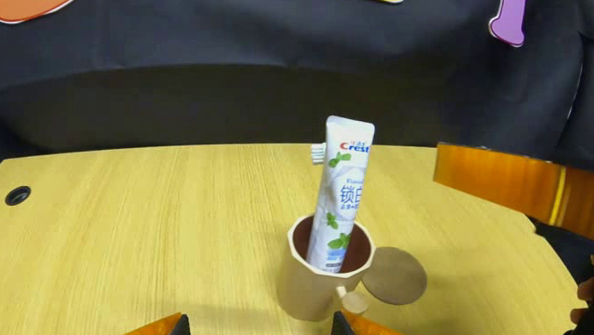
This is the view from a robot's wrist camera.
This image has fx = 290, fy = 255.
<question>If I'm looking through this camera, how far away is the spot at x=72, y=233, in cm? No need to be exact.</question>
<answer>29 centimetres</answer>
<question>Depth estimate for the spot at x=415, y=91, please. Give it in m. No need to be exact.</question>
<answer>0.52 metres</answer>
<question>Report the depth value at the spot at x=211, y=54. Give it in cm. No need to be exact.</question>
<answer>41 centimetres</answer>
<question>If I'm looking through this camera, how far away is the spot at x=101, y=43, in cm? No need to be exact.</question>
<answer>35 centimetres</answer>
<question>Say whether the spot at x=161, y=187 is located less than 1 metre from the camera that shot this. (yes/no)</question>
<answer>yes</answer>
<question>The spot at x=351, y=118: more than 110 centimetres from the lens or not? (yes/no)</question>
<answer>no</answer>
